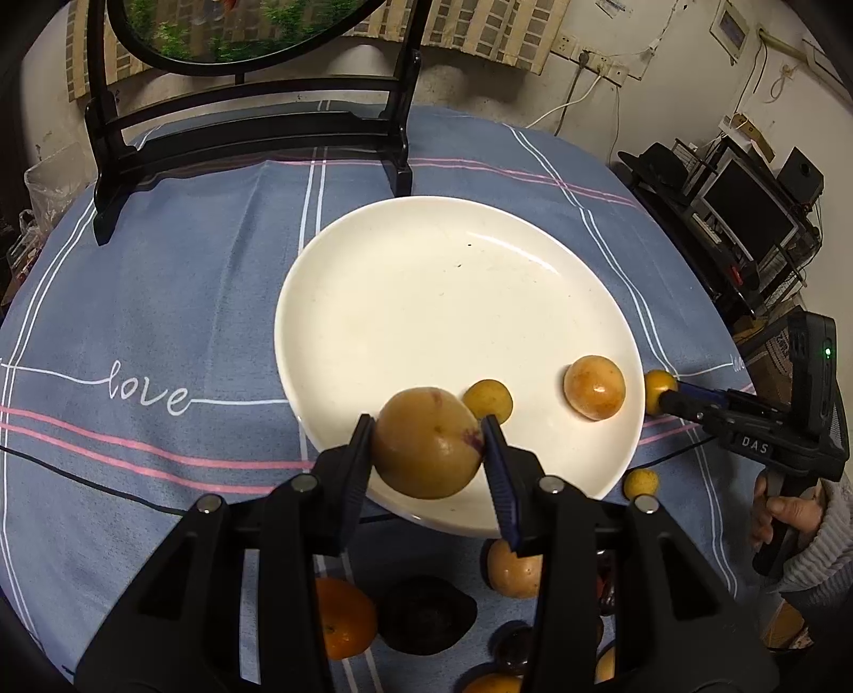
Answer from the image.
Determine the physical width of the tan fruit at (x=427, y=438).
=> 3.7 centimeters.
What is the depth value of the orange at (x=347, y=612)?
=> 10.3 centimeters.
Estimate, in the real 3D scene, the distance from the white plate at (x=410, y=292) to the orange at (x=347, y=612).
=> 20.2 centimeters.
